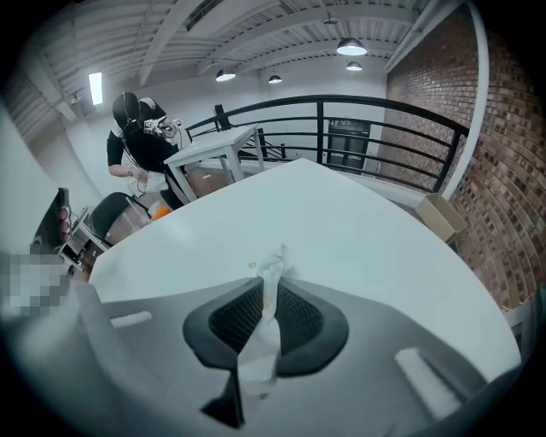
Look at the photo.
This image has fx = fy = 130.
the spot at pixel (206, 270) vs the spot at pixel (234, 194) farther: the spot at pixel (234, 194)
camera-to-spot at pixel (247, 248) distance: 138 millimetres
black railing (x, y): (341, 112)
